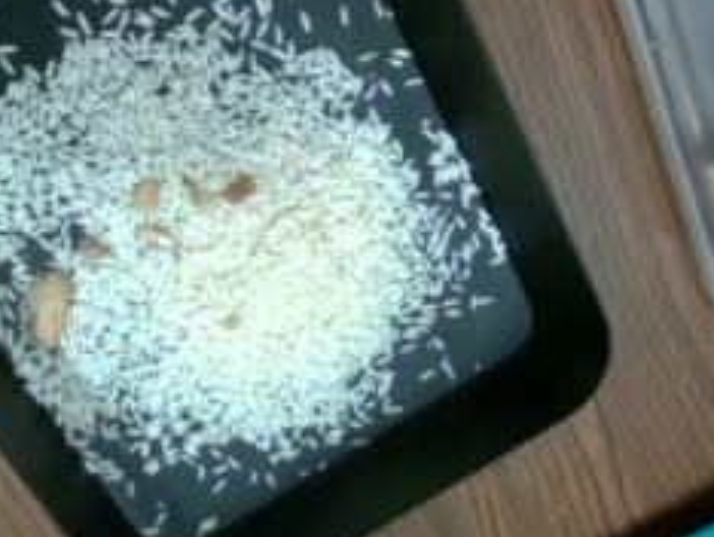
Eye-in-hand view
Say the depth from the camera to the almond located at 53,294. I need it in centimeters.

32.4 centimeters

